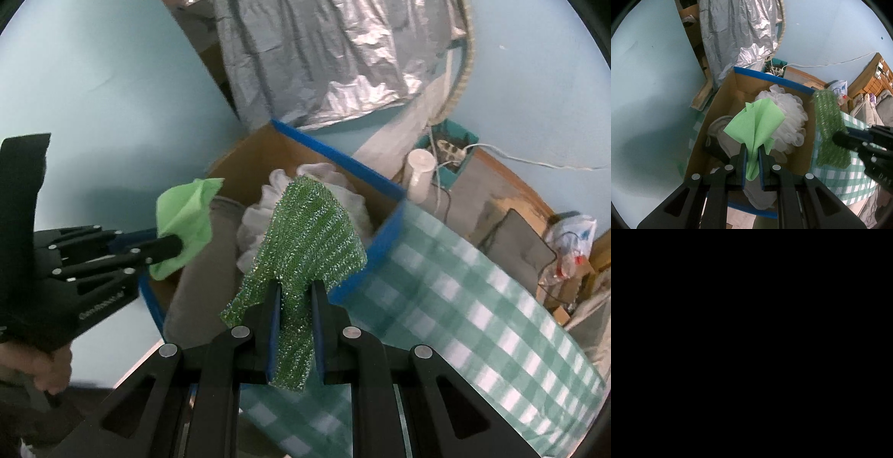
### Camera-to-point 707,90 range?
31.9 cm

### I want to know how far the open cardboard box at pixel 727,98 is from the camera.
28.7 cm

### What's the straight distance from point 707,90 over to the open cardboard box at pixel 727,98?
8.9 cm

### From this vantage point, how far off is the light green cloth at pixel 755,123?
11.9 cm

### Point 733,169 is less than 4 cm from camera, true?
No

